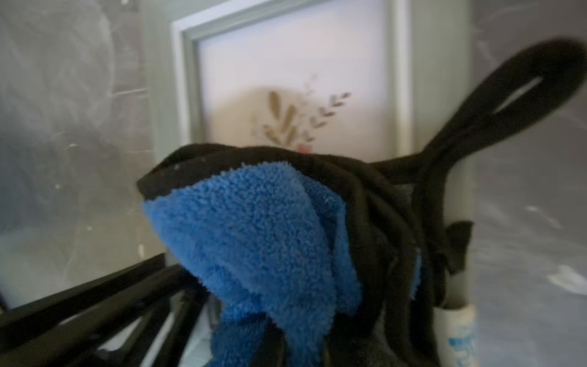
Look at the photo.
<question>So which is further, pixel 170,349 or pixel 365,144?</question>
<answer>Pixel 365,144.</answer>
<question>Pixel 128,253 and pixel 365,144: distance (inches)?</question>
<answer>7.4 in.</answer>
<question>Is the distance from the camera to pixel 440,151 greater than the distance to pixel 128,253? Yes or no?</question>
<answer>No.</answer>
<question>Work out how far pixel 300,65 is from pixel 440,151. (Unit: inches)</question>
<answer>2.9 in.</answer>
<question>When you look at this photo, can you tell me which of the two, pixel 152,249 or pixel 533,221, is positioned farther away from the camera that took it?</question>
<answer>Pixel 152,249.</answer>
